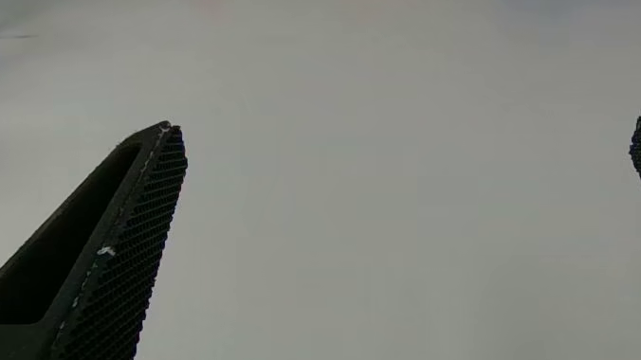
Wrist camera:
Is the separation between pixel (548, 234) and the camera under 50 centimetres? (Y/N)
=> Y
how far away is pixel (254, 222) from the camera in this shot
Report lengths in cm. No need to be exact. Write numbers in words.
=> Thirty-one centimetres
distance from camera to pixel (246, 198), in cm? No need to be exact. Write numbers in words.
=> Thirty-two centimetres
Distance of pixel (485, 123) from the lens, in cm? No need to be exact. Write numbers in words.
=> Thirty-six centimetres
